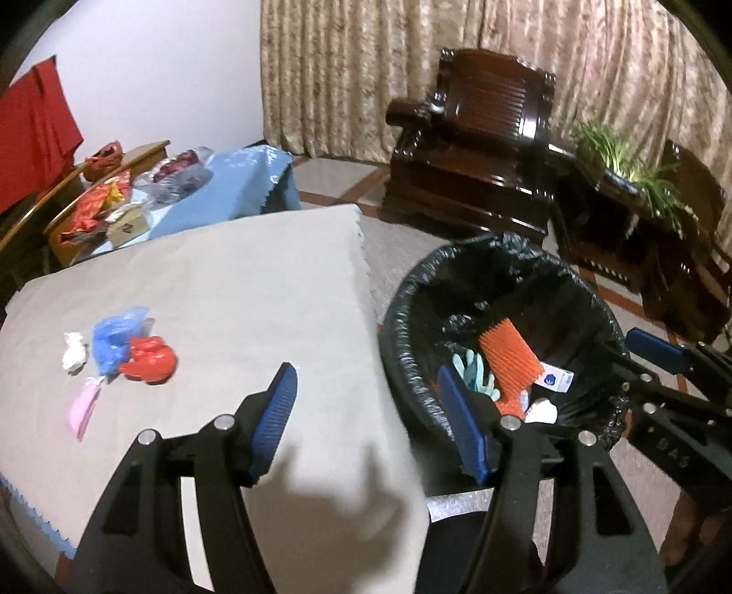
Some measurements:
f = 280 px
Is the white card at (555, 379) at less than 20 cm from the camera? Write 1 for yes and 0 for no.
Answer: 0
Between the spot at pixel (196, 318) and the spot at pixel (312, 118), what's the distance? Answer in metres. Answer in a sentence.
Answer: The segment joining the spot at pixel (196, 318) and the spot at pixel (312, 118) has a length of 2.194 m.
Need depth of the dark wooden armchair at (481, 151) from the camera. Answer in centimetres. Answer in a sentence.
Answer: The camera is separated from the dark wooden armchair at (481, 151) by 139.3 cm.
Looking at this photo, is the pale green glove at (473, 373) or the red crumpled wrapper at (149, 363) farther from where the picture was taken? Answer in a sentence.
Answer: Of the pale green glove at (473, 373) and the red crumpled wrapper at (149, 363), the one with the larger depth is the pale green glove.
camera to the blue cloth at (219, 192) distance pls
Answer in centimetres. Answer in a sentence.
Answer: The camera sees the blue cloth at (219, 192) at a depth of 61.7 cm.
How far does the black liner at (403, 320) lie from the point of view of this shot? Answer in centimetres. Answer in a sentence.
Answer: Along the camera's viewing axis, the black liner at (403, 320) is 30.6 cm out.
